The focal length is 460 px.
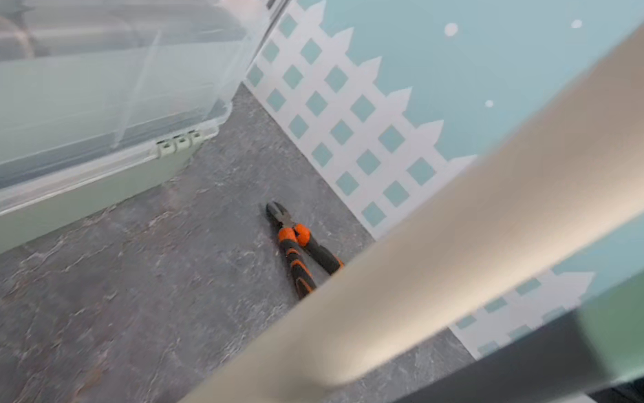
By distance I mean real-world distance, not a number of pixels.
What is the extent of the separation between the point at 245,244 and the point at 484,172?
18.23 inches

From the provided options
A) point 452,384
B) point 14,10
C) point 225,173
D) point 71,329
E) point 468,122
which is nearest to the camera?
point 452,384

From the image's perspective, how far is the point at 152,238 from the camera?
1.419ft

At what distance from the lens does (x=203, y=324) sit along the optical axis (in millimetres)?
417

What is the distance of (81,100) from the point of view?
0.821 ft

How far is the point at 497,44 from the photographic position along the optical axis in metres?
0.649

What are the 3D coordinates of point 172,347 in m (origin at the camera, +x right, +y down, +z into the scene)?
(-0.129, 0.117, 0.380)

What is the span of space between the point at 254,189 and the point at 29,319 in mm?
329

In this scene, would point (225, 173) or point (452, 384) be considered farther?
point (225, 173)

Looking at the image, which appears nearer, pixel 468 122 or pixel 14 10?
pixel 14 10

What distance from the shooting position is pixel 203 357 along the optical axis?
397 millimetres

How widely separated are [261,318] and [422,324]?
0.405 meters

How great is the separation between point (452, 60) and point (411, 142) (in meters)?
0.114

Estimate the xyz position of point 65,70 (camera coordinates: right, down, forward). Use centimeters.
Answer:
(-13.9, -6.7, 22.3)

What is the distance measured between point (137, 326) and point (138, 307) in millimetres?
17

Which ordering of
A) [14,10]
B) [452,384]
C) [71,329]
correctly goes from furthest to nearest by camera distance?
1. [71,329]
2. [14,10]
3. [452,384]

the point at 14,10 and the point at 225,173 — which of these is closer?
the point at 14,10

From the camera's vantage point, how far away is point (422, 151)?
0.718m

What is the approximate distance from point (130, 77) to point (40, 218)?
123mm

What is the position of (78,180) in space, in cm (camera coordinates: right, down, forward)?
(-16.3, -1.3, 27.9)

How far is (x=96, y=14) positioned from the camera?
0.744 ft

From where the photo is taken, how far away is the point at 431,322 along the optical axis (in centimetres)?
8.4

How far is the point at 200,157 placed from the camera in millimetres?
559
